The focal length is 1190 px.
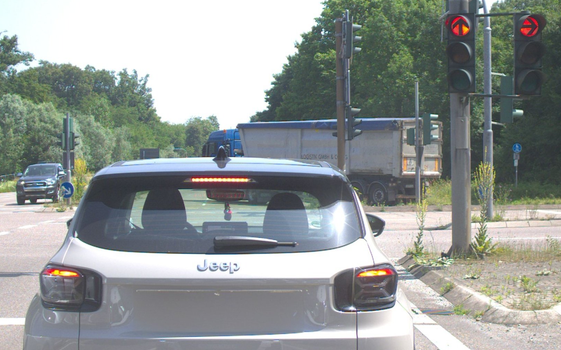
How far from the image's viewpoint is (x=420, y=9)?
71158 millimetres

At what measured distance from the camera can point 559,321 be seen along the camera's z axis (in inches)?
437

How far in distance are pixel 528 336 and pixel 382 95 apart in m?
59.9

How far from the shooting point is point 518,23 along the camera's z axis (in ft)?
259

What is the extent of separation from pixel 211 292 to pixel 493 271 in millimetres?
10833

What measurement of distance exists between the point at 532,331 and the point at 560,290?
2319 mm

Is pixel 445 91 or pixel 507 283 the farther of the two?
pixel 445 91

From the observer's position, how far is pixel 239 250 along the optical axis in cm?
734

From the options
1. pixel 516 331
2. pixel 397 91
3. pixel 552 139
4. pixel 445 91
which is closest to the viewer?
pixel 516 331

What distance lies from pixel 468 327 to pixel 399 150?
38127 mm

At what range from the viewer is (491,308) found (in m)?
11.9

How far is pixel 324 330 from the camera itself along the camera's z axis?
4952mm

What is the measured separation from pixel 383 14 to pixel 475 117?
13053mm

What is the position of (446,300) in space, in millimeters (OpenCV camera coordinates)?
(1890, 1420, 13532)

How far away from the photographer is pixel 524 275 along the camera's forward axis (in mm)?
14772

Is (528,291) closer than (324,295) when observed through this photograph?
No

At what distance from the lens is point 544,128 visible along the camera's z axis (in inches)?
2362

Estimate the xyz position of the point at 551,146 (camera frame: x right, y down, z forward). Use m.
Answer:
(13.34, -1.36, 58.52)

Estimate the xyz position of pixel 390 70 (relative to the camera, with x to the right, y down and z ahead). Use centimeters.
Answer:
(656, -620, 7068)

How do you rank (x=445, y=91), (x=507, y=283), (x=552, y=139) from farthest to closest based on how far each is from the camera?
(x=445, y=91)
(x=552, y=139)
(x=507, y=283)

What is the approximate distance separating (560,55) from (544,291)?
155 ft

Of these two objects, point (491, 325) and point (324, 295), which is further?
point (491, 325)

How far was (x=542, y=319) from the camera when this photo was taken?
11.1 metres
